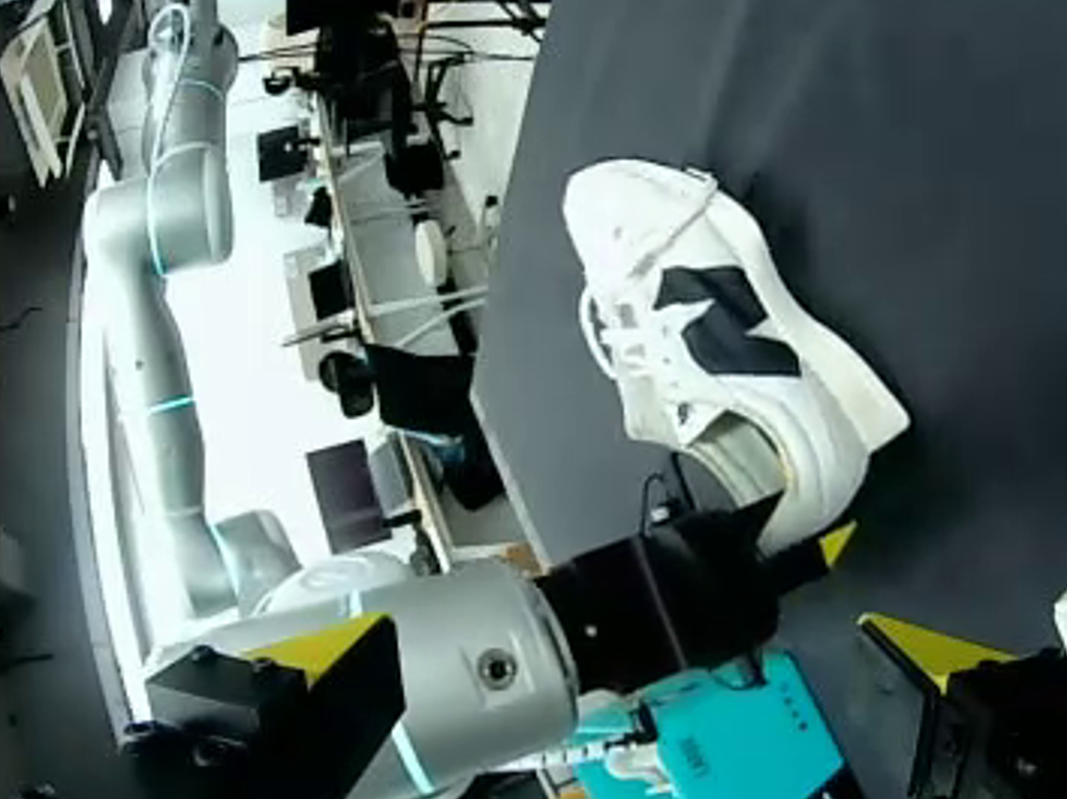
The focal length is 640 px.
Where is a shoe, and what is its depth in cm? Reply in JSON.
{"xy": [730, 378], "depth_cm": 35.1}
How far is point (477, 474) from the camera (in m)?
3.109
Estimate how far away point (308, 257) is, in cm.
379.8
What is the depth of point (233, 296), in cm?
360.5
